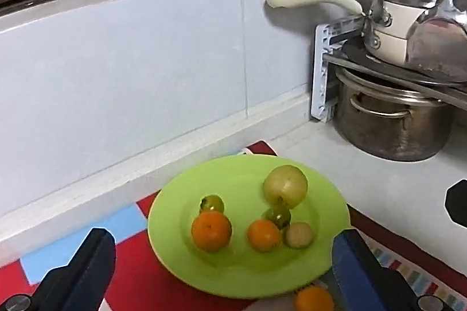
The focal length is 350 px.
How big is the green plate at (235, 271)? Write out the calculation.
True size ≈ 21.8 cm
Edge pixels: (150, 240), (348, 211)
Size in the image = √((348 - 150)² + (240 - 211)²) = 200 px
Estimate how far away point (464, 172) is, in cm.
43.9
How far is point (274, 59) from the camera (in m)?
0.51
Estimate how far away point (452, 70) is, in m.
0.37
